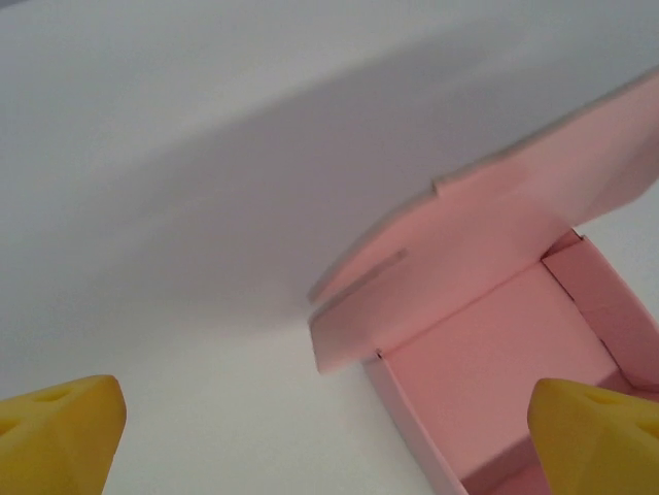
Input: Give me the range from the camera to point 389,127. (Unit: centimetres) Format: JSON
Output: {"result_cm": 31.8}
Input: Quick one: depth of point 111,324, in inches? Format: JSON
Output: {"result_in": 9.7}
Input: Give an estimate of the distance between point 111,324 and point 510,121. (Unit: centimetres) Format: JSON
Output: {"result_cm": 33.4}
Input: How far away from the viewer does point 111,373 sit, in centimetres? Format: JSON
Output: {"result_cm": 23.7}
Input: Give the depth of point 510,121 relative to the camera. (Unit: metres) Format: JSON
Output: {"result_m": 0.333}
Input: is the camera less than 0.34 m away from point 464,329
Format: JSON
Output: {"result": true}
